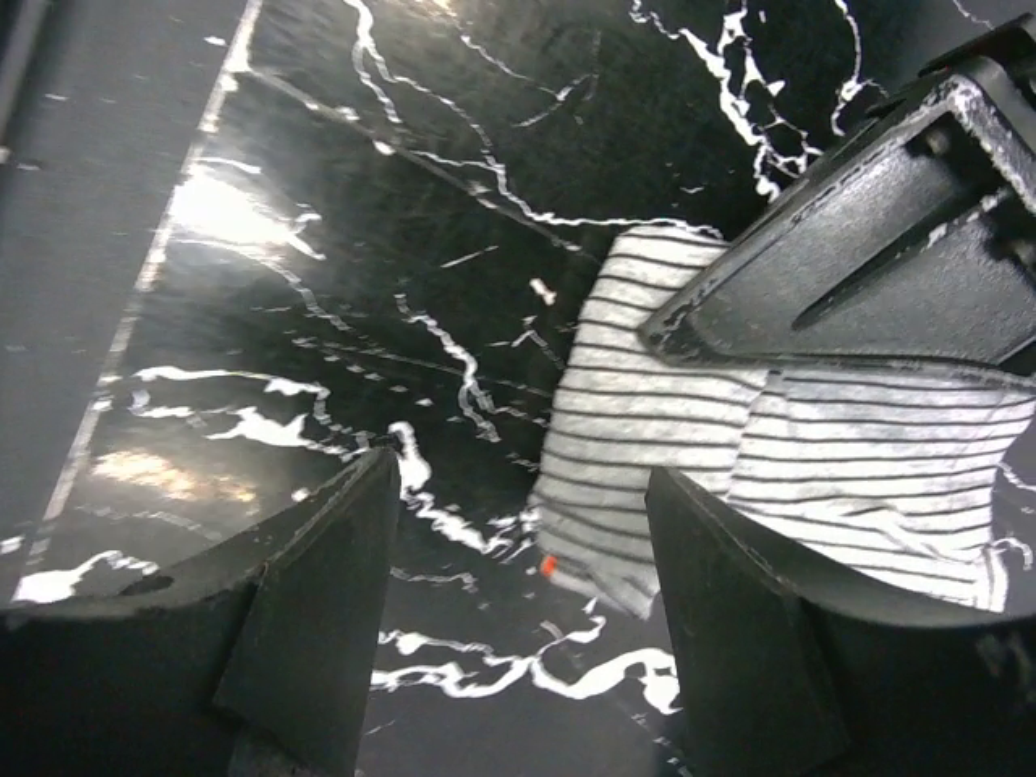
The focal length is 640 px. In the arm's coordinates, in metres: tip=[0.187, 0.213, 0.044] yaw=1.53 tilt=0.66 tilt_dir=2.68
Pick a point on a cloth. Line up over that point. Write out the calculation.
Cloth: at (871, 468)
Spot straight below the gripper: (481, 431)
Offset right in the image ~ 0.120 m
Offset up in the image ~ -0.017 m
Image right, in the arm's axes = (cos(yaw), sin(yaw)) = (cos(1.53), sin(1.53)) = (0.041, 0.999)
Image up, in the arm's axes = (-sin(yaw), cos(yaw)) = (-0.999, 0.041)
Move = offset right * image right + offset up * image up = 0.120 * (0.041, 0.999) + (-0.017) * (-0.999, 0.041) = (0.022, 0.119) m
New position = tip + move = (0.187, 0.213) + (0.022, 0.119) = (0.209, 0.332) m
Distance to move = sqrt(0.022**2 + 0.119**2) = 0.121 m
Already lined up (within 0.02 m)? 0.121 >= 0.02, so no
